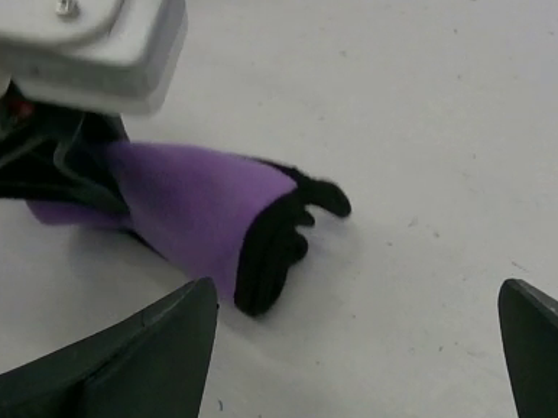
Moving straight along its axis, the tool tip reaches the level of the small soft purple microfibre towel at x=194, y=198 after 8.8 cm.
